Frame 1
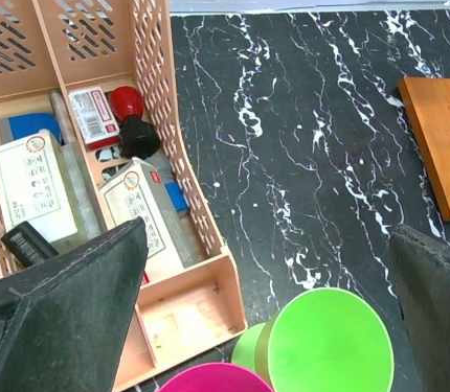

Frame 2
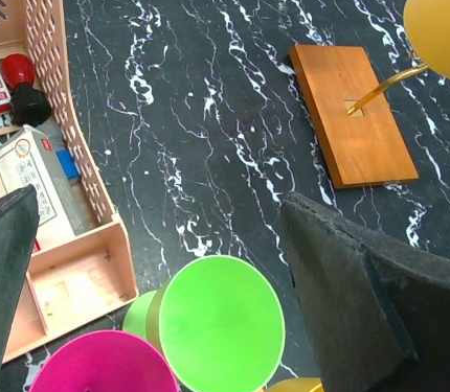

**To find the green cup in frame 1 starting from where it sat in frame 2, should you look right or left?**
right

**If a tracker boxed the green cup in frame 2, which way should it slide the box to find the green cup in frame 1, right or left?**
right

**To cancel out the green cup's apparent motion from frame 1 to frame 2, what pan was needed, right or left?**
left

